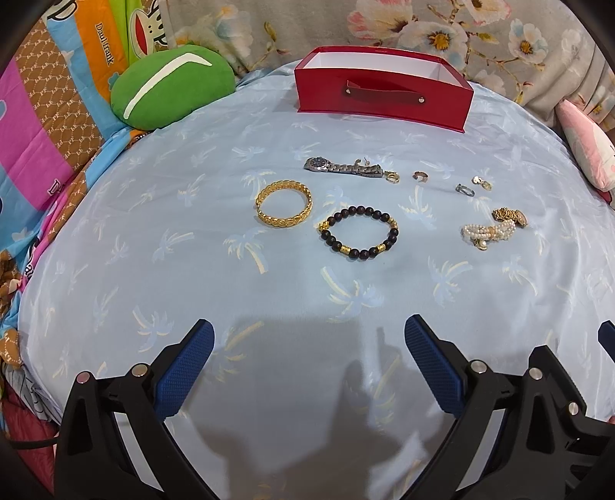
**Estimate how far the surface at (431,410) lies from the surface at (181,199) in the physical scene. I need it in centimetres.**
32.5 centimetres

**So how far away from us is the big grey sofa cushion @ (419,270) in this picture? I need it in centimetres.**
not in this picture

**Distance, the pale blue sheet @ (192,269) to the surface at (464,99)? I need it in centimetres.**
47.5 centimetres

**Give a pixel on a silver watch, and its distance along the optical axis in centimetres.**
(342,166), 26.2 centimetres

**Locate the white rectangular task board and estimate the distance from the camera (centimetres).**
not found

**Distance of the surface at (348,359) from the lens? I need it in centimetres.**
14.3 centimetres

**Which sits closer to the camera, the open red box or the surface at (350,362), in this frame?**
the surface at (350,362)

